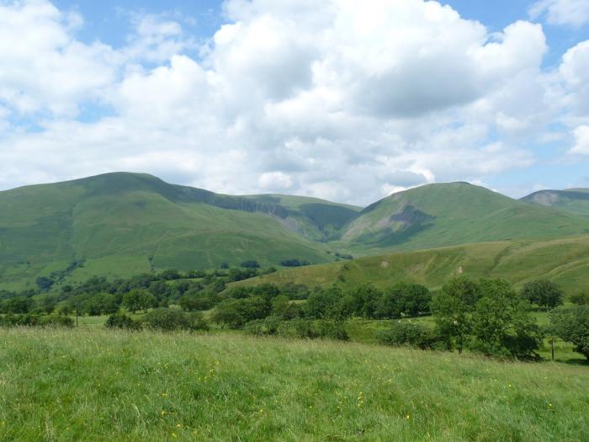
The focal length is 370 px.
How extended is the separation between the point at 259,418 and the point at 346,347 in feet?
26.2

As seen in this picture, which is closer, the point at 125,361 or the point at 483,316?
the point at 125,361

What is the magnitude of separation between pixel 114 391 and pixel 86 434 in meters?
1.73

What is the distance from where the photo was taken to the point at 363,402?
893 centimetres

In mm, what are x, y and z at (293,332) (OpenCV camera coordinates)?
(-205, 18082, 59875)

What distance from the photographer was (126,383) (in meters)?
9.21

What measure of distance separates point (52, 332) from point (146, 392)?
315 inches

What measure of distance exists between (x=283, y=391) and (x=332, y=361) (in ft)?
11.9

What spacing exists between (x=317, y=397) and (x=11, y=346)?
9355 millimetres

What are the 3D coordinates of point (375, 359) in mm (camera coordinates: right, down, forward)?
(2884, 4931, 13062)

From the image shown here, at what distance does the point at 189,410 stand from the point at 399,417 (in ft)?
15.3

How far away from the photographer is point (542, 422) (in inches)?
331

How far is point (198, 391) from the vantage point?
9.13 m

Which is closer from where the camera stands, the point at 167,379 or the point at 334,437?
the point at 334,437

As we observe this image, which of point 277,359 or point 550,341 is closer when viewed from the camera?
point 277,359

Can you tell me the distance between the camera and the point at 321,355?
13156 millimetres

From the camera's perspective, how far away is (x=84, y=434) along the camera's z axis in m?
7.12

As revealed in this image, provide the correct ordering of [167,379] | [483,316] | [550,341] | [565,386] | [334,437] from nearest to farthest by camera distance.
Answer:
[334,437] < [167,379] < [565,386] < [483,316] < [550,341]

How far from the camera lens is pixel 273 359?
12227 mm

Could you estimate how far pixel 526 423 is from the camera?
8.05 m

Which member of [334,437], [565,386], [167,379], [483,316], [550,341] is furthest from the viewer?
[550,341]

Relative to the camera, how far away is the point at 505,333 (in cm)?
6022

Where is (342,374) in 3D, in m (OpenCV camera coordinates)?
(1.46, 4.61, 11.08)
